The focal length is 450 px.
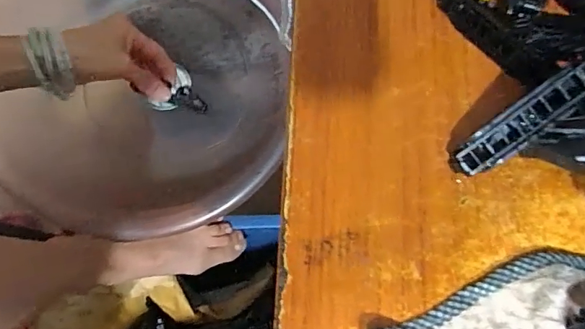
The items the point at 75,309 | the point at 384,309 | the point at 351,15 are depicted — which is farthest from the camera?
the point at 75,309

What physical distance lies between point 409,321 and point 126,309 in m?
0.458

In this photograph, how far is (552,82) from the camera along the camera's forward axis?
8.32 inches

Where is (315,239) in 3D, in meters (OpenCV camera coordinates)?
(0.012, 0.037, 0.224)

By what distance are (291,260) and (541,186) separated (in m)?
0.135

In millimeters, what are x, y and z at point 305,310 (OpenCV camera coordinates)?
(6, 69, 214)

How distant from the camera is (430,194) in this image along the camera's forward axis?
0.757 ft

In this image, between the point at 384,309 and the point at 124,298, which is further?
the point at 124,298

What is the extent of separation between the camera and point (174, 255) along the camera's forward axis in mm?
478

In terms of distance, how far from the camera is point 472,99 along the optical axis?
0.805 ft

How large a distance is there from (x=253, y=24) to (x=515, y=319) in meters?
0.463

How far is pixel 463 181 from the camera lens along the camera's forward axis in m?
0.232

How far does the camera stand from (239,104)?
1.948 feet

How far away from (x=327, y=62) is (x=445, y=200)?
0.328ft

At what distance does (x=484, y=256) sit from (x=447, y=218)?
0.083 feet

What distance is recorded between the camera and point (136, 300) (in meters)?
0.589

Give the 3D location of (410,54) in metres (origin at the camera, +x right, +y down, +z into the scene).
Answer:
(0.068, -0.063, 0.256)

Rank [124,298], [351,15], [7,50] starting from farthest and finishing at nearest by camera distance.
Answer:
[124,298]
[7,50]
[351,15]

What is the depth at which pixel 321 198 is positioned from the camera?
23.0cm

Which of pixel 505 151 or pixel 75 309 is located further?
pixel 75 309

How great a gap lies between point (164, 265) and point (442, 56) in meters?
0.356

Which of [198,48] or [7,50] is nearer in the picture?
[7,50]

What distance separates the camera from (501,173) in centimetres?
23.2
